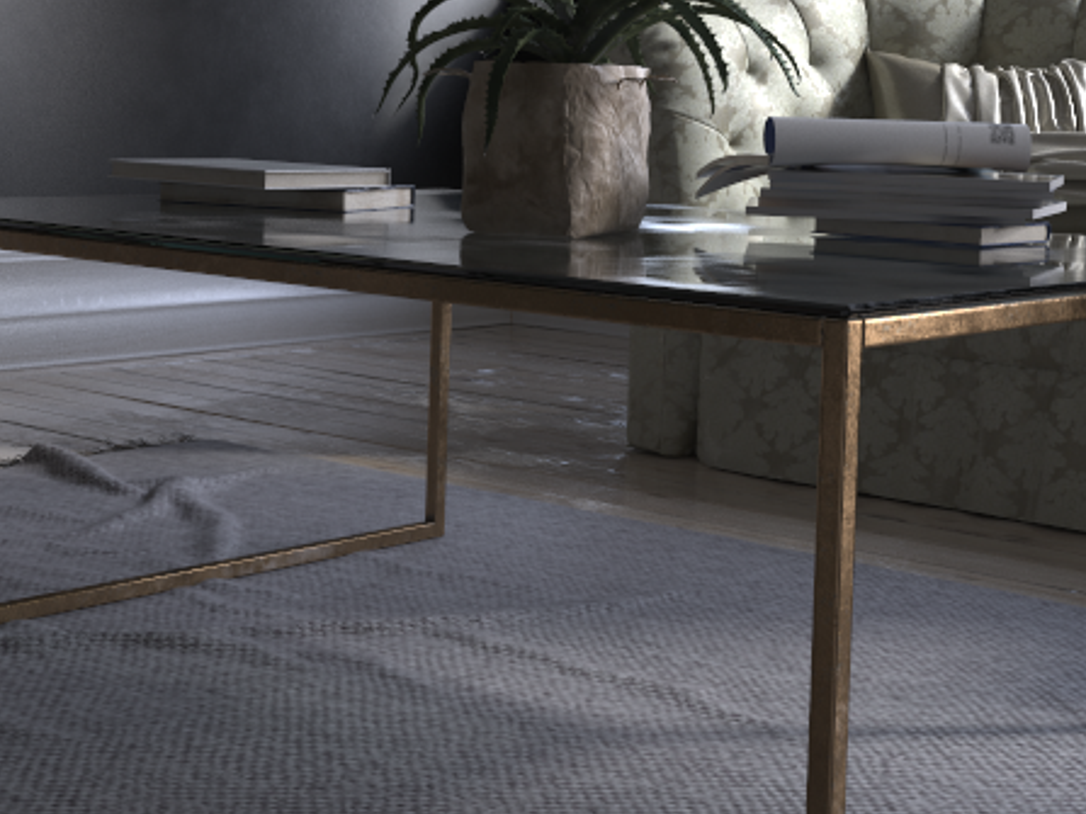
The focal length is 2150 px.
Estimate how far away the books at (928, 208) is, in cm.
258.0
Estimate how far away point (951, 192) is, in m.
2.566
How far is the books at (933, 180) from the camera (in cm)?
256.4
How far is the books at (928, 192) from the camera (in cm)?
258.8
